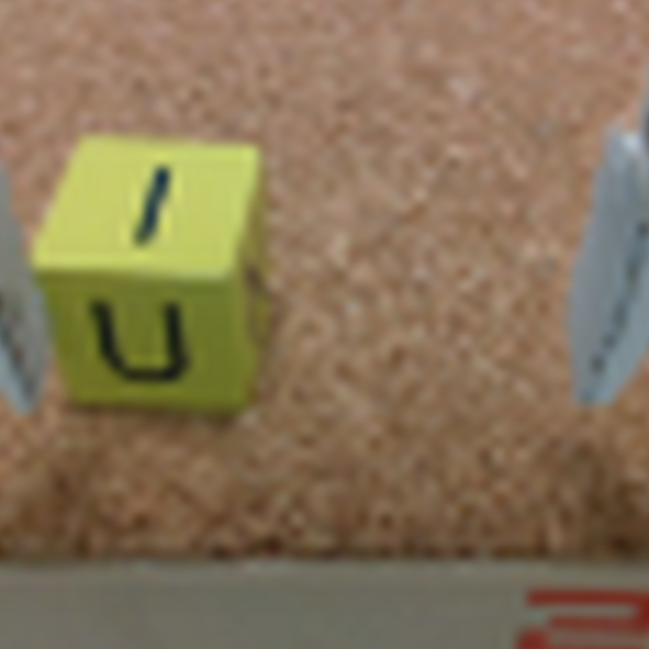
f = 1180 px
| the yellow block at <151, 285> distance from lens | 19cm. |
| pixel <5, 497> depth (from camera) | 20cm. |
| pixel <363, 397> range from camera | 22cm. |
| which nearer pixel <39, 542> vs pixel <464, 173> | Pixel <39, 542>. |
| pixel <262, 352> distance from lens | 22cm. |
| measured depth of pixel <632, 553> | 19cm. |
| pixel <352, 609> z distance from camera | 20cm. |
